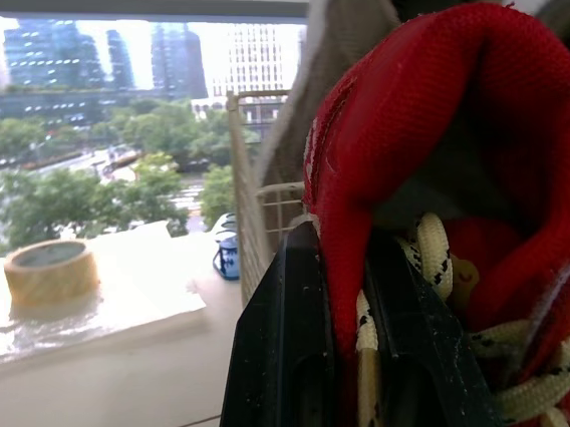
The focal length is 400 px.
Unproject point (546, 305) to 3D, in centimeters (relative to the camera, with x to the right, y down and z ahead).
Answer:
(4.0, 1.4, 6.0)

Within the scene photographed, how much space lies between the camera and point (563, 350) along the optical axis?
6.1cm

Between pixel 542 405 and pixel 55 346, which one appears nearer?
pixel 542 405

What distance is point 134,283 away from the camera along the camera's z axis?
48.3cm

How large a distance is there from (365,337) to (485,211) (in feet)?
0.133

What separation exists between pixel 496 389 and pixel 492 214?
0.110 feet

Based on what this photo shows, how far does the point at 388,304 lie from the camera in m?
0.061

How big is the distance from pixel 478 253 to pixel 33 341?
43.2cm

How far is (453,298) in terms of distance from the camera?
0.074 meters

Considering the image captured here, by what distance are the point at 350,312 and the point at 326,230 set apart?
0.014 m

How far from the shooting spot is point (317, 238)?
0.074 meters

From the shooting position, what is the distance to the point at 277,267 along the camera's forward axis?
0.227 feet

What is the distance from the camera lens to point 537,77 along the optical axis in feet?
0.192

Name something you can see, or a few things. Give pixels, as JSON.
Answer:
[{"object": "red fabric", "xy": [454, 144]}]

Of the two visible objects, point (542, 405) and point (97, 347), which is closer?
point (542, 405)

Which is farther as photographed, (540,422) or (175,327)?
(175,327)

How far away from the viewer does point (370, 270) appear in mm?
67

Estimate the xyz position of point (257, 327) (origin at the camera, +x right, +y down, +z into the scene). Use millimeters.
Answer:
(-4, 17, 61)
